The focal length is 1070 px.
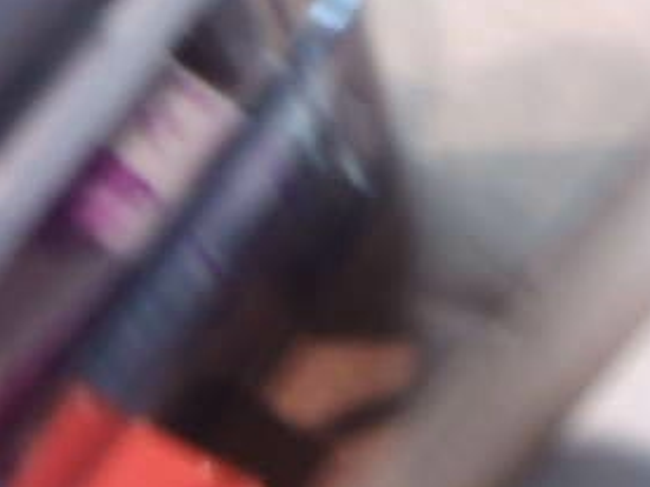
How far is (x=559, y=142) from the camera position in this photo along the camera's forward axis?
0.151 m

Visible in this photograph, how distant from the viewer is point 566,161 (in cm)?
15.0

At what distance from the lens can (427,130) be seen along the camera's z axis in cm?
15.6

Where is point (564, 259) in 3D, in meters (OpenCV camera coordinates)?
(0.032, 0.002, 0.144)

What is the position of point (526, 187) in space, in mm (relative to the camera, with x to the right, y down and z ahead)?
(28, -8, 149)

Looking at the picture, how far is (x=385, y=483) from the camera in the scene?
14.0cm

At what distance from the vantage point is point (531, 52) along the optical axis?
15.8cm

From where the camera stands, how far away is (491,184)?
15.1 cm

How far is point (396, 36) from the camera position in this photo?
164 mm

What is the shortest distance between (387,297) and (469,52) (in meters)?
0.040

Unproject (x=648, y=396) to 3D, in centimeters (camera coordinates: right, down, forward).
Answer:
(6.9, 3.2, 22.3)

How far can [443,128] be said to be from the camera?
156 millimetres

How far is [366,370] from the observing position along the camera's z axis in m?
0.143
